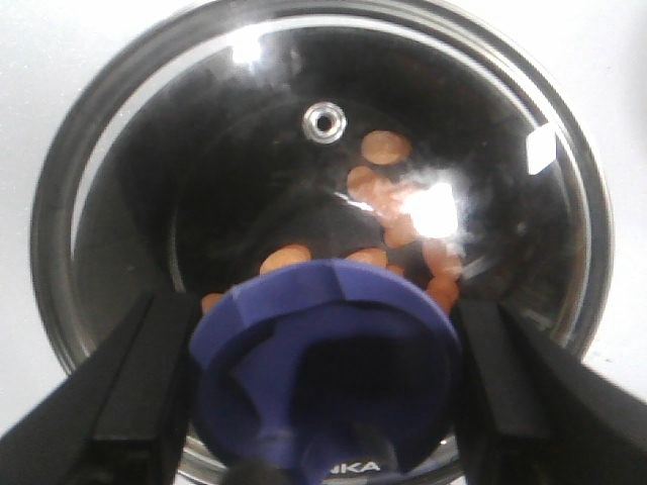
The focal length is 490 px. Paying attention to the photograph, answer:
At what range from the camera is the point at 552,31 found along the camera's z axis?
25.0 centimetres

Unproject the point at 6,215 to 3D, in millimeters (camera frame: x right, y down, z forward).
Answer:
(-159, -2, 251)

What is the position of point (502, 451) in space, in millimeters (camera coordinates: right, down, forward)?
(27, 36, 77)

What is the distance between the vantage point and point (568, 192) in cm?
21.3

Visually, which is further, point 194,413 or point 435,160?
point 435,160

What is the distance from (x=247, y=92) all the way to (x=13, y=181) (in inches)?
6.09

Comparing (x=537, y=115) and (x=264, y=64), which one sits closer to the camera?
(x=264, y=64)

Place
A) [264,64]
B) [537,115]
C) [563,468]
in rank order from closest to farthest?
[563,468] → [264,64] → [537,115]

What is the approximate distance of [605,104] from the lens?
0.257 m

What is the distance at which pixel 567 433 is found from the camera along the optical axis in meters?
0.075

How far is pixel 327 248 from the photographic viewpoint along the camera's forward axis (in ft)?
0.830

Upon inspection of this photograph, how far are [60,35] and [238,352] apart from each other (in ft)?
0.725

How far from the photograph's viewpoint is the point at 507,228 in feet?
0.712

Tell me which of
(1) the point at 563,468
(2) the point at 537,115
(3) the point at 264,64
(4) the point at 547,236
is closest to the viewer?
(1) the point at 563,468

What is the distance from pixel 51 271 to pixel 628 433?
0.190 metres

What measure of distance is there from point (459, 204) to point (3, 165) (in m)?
0.224

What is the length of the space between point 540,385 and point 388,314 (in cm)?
2.8

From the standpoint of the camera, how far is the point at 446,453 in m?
0.192

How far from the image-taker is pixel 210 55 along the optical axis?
160 millimetres

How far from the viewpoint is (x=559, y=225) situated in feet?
0.655

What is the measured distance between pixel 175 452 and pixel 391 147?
178mm

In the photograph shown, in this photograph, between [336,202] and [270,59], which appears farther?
[336,202]

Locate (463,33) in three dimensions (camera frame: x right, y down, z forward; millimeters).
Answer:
(63, -84, 225)
